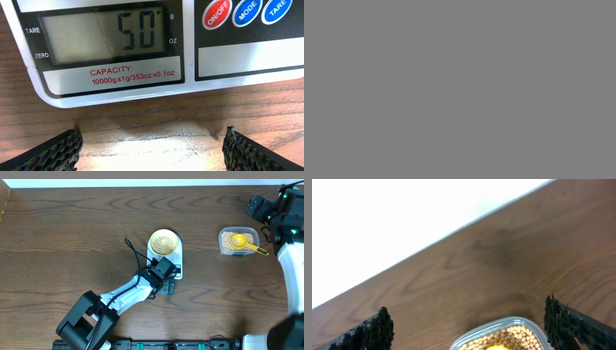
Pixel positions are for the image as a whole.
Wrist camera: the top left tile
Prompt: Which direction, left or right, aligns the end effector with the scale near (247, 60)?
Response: Right.

